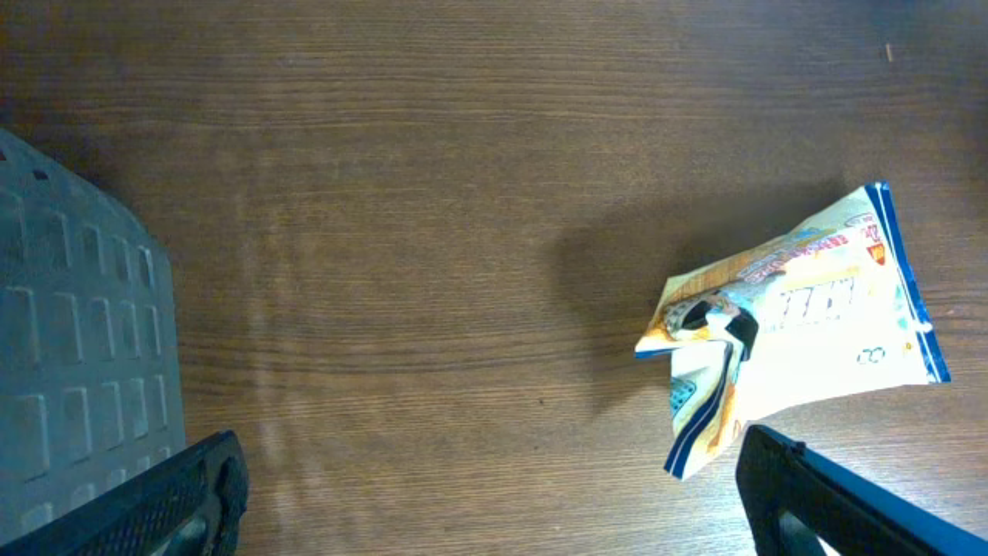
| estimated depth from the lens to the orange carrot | Not found. |
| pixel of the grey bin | (70, 355) |
